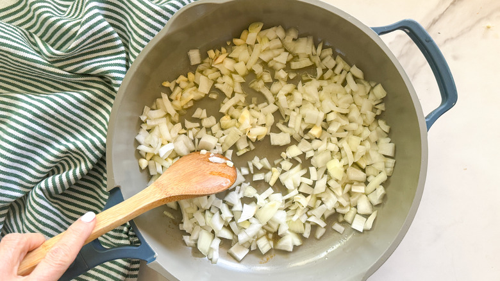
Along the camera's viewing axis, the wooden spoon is forty-three centimetres out.
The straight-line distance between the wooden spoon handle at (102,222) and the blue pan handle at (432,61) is thirty-three centimetres.
